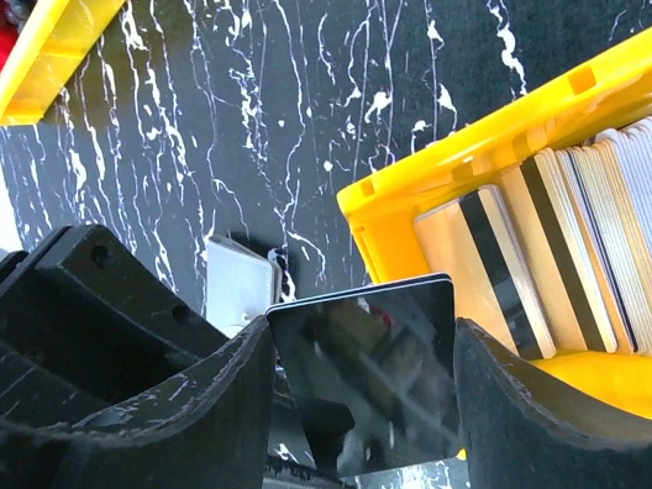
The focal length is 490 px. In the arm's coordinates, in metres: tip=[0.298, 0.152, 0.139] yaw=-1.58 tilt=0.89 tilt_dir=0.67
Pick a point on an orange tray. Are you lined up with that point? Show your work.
Orange tray: pixel (468, 157)
Going straight down, the gripper lands at: (368, 331)
Gap right in the picture ≈ 0.007 m
Gap up in the picture ≈ 0.052 m
Picture right, in the arm's axes = (cos(yaw), sin(yaw)) = (cos(-1.58), sin(-1.58)) = (-0.009, -1.000)
Picture up, in the arm's axes = (-sin(yaw), cos(yaw)) = (1.000, -0.009)
Move = gap right · picture right + gap up · picture up = 0.007 · (-0.009, -1.000) + 0.052 · (1.000, -0.009) = (0.052, -0.007) m
Goal = tip + move = (0.298, 0.152) + (0.052, -0.007) = (0.350, 0.145) m
Length of the move = √(0.052² + (-0.007)²) = 0.052 m
Lined up (within 0.02 m)? 0.052 ≥ 0.02, so no
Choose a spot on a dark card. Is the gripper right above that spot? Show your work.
Dark card: pixel (363, 393)
Going straight down, the gripper lands at: (368, 331)
Gap right in the picture ≈ -0.003 m
Gap up in the picture ≈ -0.021 m
Picture right, in the arm's axes = (cos(yaw), sin(yaw)) = (cos(-1.58), sin(-1.58)) = (-0.009, -1.000)
Picture up, in the arm's axes = (-sin(yaw), cos(yaw)) = (1.000, -0.009)
Move = gap right · picture right + gap up · picture up = -0.003 · (-0.009, -1.000) + (-0.021) · (1.000, -0.009) = (-0.021, 0.003) m
Goal = tip + move = (0.298, 0.152) + (-0.021, 0.003) = (0.277, 0.155) m
Length of the move = √((-0.021)² + 0.003²) = 0.021 m
Lined up (within 0.02 m)? 0.021 ≥ 0.02, so no
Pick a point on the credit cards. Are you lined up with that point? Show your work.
Credit cards: pixel (616, 240)
Going straight down, the gripper lands at: (368, 331)
Gap right in the picture ≈ 0.050 m
Gap up in the picture ≈ 0.021 m
Picture right, in the arm's axes = (cos(yaw), sin(yaw)) = (cos(-1.58), sin(-1.58)) = (-0.009, -1.000)
Picture up, in the arm's axes = (-sin(yaw), cos(yaw)) = (1.000, -0.009)
Move = gap right · picture right + gap up · picture up = 0.050 · (-0.009, -1.000) + 0.021 · (1.000, -0.009) = (0.021, -0.050) m
Goal = tip + move = (0.298, 0.152) + (0.021, -0.050) = (0.319, 0.102) m
Length of the move = √(0.021² + (-0.050)²) = 0.054 m
Lined up (within 0.02 m)? 0.054 ≥ 0.02, so no
